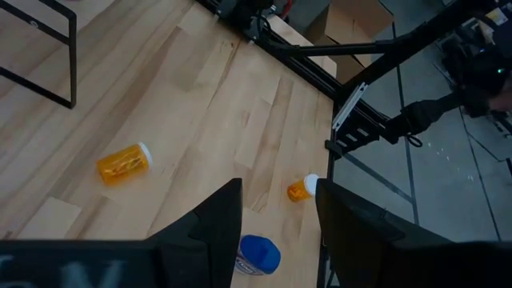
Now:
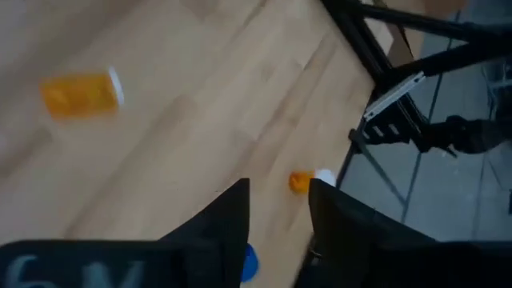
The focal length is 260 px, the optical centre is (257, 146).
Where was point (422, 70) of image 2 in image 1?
[363, 80]
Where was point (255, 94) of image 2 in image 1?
[241, 133]
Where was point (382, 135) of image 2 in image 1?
[356, 140]
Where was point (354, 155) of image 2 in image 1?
[335, 161]
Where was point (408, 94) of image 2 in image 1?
[362, 100]
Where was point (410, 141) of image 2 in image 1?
[380, 137]
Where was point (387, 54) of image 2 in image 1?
[335, 76]
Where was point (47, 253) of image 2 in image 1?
on the gripper
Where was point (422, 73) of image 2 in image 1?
[363, 83]
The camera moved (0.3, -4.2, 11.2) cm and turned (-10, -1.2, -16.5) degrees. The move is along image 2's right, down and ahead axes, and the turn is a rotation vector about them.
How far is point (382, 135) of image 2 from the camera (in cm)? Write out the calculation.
Same point in image 1: (356, 140)
Lens distortion: small
Corrected for the turn = (356, 140) rotated by (10, 1.2, 16.5) degrees = (367, 124)
Disparity in x = 367 − 382 = -15 px
Pixels from centre = 367 − 257 = 110 px
Depth = (focal length × move right − pixels from centre × move ahead) / disparity = (260 × 0.3 − 110 × 11.2) / (-15) = (78 − 1232) / (-15) = -1154 / (-15) = 76.9 cm
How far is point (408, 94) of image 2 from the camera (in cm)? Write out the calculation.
Same point in image 1: (362, 100)
Lens distortion: small
Corrected for the turn = (362, 100) rotated by (10, 1.2, 16.5) degrees = (388, 86)
Disparity in x = 388 − 408 = -20 px
Pixels from centre = 388 − 257 = 131 px
Depth = (focal length × move right − pixels from centre × move ahead) / disparity = (260 × 0.3 − 131 × 11.2) / (-20) = (78 − 1467.2) / (-20) = -1389.2 / (-20) = 69.5 cm
